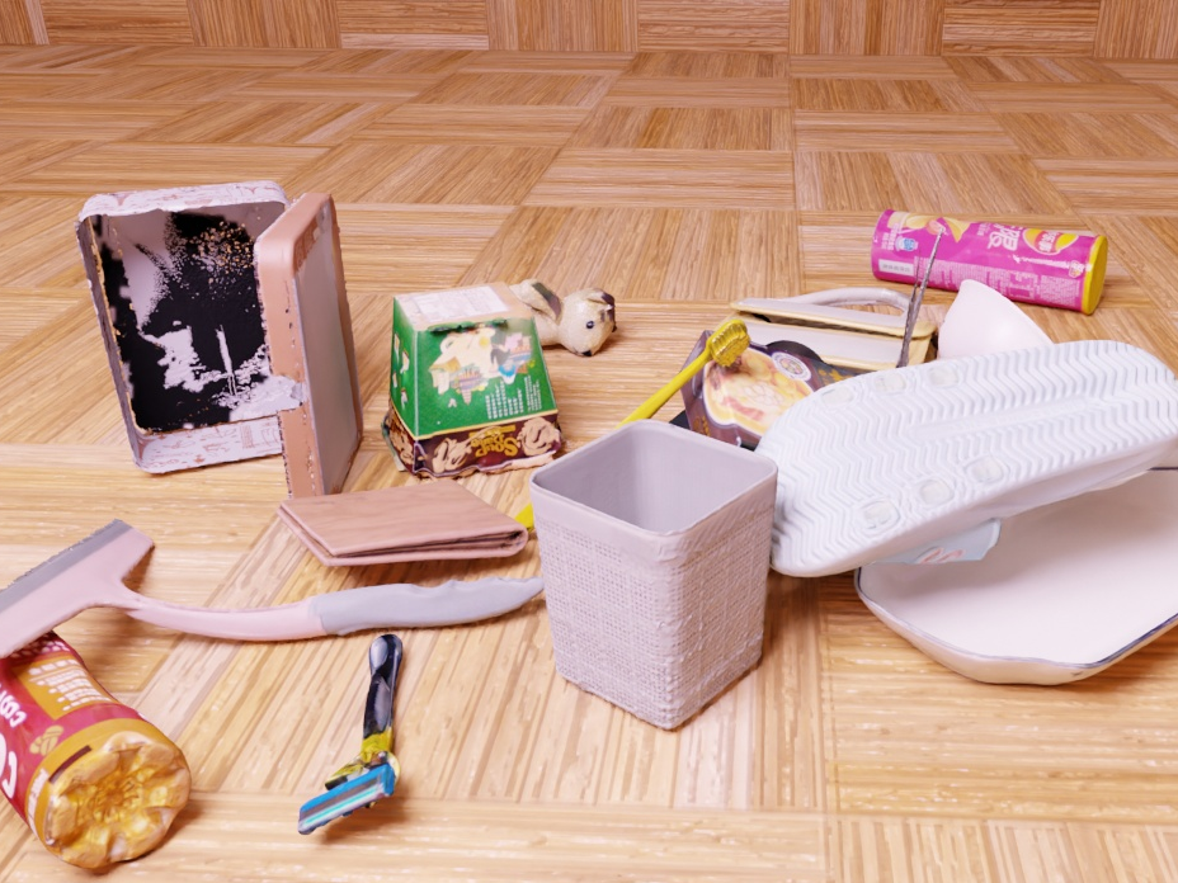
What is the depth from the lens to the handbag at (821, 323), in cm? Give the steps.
Edge pixels: (748, 329), (936, 329)
Real span parallel to the image plane ≈ 14.6 cm
Apparent span = 936 - 748 = 188 px
Focal length ≈ 1160 px
Distance from the camera = focal length · real span / apparent span = 1160 · 14.6 / 188 = 90.1 cm
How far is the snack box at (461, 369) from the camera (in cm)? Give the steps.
Edge pixels: (467, 286), (467, 475)
Real span parallel to the image plane ≈ 13.0 cm
Apparent span = 475 - 286 = 189 px
Distance from the camera = focal length · real span / apparent span = 1160 · 13.0 / 189 = 79.8 cm
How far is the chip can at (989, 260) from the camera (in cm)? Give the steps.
Edge pixels: (872, 238), (1104, 277)
Real span parallel to the image plane ≈ 22.2 cm
Apparent span = √((1104 - 872)² + (277 - 238)²) = 235 px
Distance from the camera = focal length · real span / apparent span = 1160 · 22.2 / 235 = 109.6 cm
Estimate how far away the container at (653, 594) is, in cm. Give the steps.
Edge pixels: (656, 420), (656, 727)
Real span parallel to the image plane ≈ 14.8 cm
Apparent span = 727 - 420 = 307 px
Distance from the camera = focal length · real span / apparent span = 1160 · 14.8 / 307 = 55.9 cm
